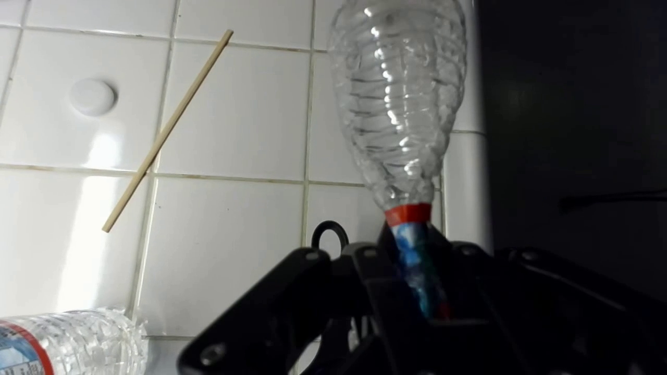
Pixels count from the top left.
- depth from camera for the red-and-blue label at x=411, y=239
Give it in cm. Use a full sentence.
- The red-and-blue label at x=411, y=239 appears at a camera distance of 13.3 centimetres.
- Point to the loose white cap.
- x=93, y=97
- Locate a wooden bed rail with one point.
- There isn't a wooden bed rail in this view.
